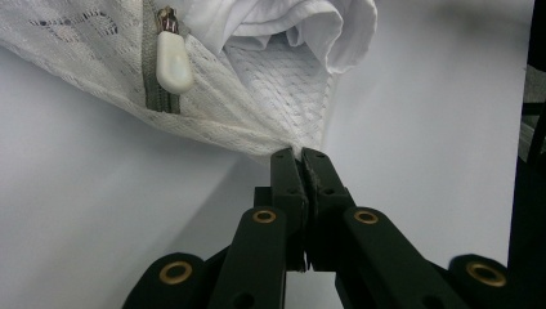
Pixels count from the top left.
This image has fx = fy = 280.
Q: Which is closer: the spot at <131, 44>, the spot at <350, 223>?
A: the spot at <350, 223>
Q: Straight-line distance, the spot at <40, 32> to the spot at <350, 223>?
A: 0.119 m
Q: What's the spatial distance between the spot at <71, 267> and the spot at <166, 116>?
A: 0.063 m
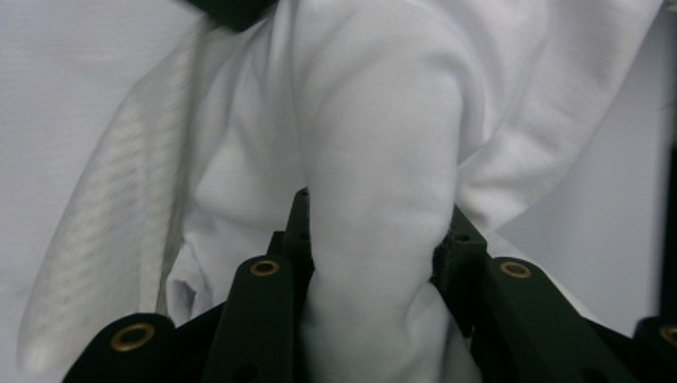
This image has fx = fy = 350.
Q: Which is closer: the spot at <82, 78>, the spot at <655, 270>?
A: the spot at <655, 270>
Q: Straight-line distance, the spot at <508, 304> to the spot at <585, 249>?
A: 0.151 m
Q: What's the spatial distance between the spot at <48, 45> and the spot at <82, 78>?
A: 0.037 m
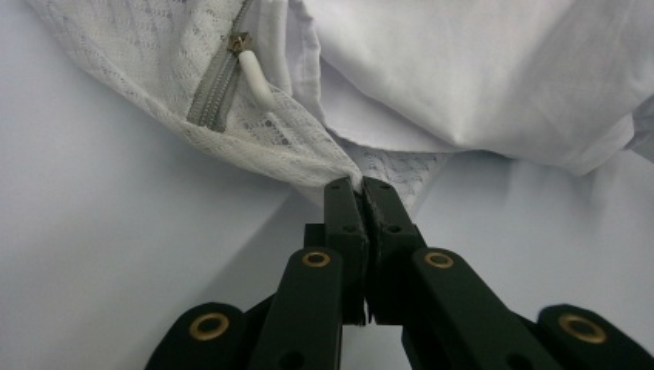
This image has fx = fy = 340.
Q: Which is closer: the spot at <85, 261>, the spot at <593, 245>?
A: the spot at <85, 261>
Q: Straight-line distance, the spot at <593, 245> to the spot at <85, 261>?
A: 0.205 m
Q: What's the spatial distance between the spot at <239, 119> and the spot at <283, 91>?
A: 0.015 m
